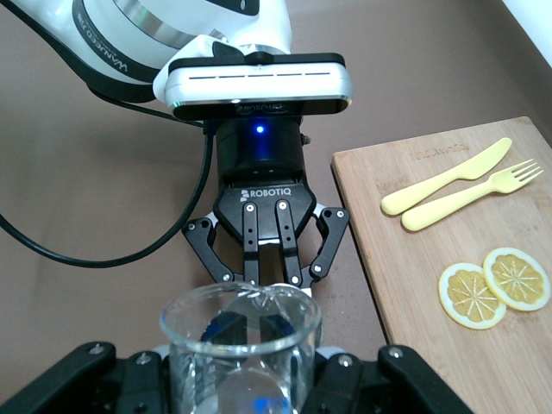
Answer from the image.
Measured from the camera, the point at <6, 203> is 0.395 m away.
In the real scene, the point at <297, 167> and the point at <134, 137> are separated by 0.278 m, point to point.
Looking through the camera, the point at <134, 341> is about 0.317 m away.
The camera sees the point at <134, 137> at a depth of 0.431 m.
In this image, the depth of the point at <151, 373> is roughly 0.101 m.
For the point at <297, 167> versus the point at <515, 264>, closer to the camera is the point at <297, 167>.
